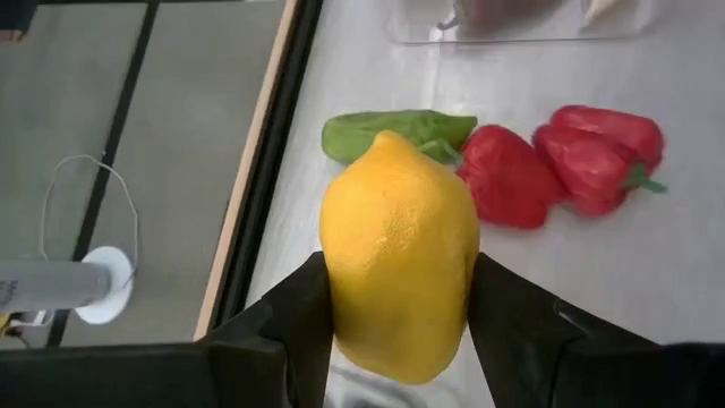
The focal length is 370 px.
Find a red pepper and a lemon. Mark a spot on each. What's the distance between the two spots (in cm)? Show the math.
Red pepper: pixel (512, 181), depth ≈ 24.3 cm
Lemon: pixel (399, 221), depth ≈ 8.6 cm
Offset across the image ≈ 9.2 cm
Depth offset = 24.3 - 8.6 = 15.7 cm
Total distance = √(offset across the image² + depth offset²) = √(9.2² + 15.7²) = 18.2 cm
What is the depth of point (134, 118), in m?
1.575
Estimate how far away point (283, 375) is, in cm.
5.9
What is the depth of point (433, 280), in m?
0.089
